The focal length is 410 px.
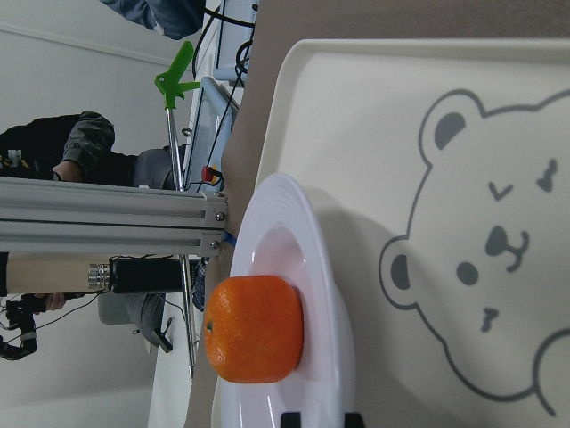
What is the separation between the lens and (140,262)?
87.0 centimetres

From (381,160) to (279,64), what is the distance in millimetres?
172

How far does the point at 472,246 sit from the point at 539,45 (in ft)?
0.248

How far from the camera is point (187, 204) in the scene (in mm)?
424

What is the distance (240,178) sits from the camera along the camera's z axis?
1.363ft

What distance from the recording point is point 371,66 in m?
0.233

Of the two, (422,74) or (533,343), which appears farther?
(422,74)

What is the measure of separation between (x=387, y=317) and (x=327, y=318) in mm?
55

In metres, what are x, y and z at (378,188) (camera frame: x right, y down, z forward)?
(0.049, -0.013, 0.220)

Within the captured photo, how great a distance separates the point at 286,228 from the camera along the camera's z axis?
24.9cm

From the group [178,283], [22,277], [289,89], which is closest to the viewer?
[289,89]

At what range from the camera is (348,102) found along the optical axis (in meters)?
0.250

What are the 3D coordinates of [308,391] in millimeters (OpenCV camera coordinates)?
(12, 99, 227)

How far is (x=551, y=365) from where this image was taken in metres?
0.134

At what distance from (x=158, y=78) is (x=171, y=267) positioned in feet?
1.399

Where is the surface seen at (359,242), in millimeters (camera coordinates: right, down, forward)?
(41, 16, 231)

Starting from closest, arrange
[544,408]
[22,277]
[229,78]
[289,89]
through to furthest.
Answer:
[544,408] < [289,89] < [229,78] < [22,277]

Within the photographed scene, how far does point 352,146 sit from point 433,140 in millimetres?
63

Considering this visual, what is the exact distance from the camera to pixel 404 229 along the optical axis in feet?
0.656

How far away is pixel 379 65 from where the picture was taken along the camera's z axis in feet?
0.742

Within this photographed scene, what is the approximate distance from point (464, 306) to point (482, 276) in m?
0.015

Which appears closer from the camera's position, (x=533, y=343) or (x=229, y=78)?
(x=533, y=343)

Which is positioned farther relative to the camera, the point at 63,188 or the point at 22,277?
the point at 22,277
